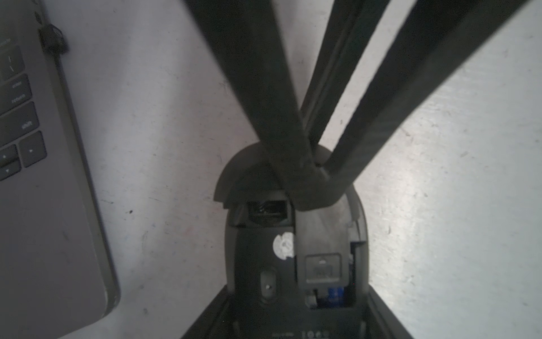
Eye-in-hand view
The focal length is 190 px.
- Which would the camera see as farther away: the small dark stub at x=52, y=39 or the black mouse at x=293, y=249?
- The small dark stub
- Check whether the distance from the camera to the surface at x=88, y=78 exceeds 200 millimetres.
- No
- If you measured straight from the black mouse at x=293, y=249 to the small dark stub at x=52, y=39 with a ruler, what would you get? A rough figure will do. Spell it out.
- One hundred eighty-three millimetres
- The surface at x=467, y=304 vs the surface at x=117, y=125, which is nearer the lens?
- The surface at x=467, y=304
